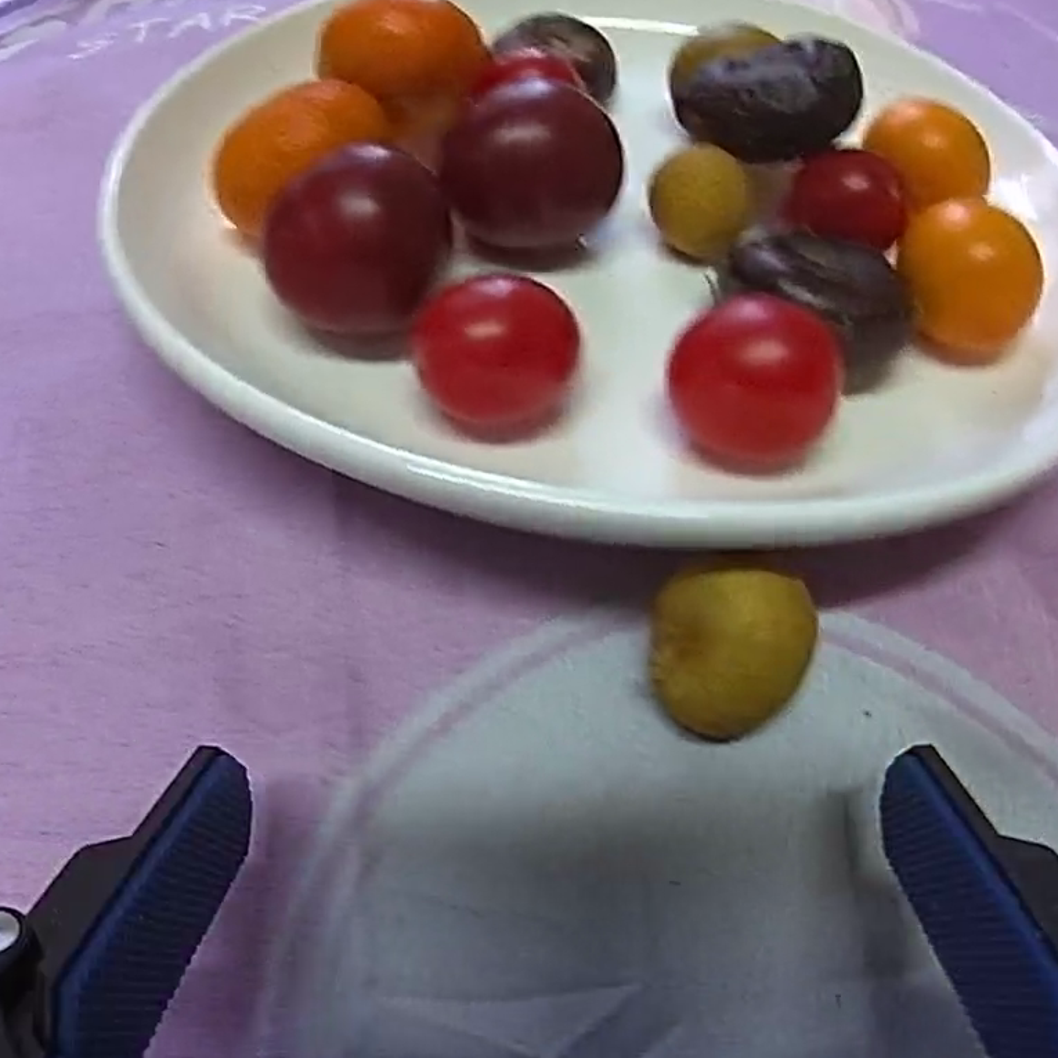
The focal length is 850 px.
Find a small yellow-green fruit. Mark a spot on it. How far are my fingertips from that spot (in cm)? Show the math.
Where the fingertips would meet: at (560, 751), depth ≈ 13.1 cm
Small yellow-green fruit: at (732, 647), depth ≈ 12.3 cm
Ahead = object depth - fingertip depth = 12.3 - 13.1 = -0.8 cm
Right of the fingertips ≈ 2.5 cm
Down from the fingertips ≈ -1.7 cm
Straight-line distance = √(ahead² + right² + down²) = √((-0.8)² + 2.5² + (-1.7)²) = 3.1 cm
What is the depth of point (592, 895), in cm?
12.0
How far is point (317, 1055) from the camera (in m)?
0.10
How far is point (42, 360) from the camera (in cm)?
17.9
